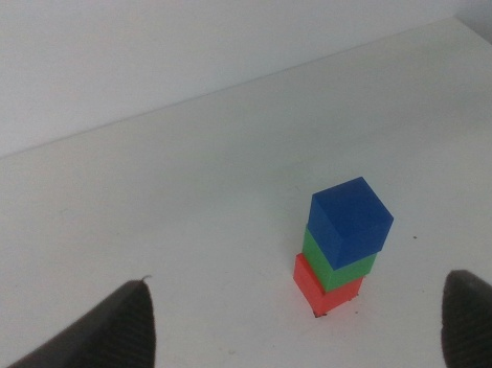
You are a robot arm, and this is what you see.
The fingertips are 353 mm off the table.
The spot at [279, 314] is 0 mm above the table.
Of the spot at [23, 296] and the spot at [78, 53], the spot at [78, 53] is higher.
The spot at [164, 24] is 123 mm above the table.
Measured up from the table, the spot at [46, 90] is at 81 mm.
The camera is 465 mm above the table.
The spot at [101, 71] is 83 mm above the table.
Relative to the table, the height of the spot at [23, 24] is 169 mm.
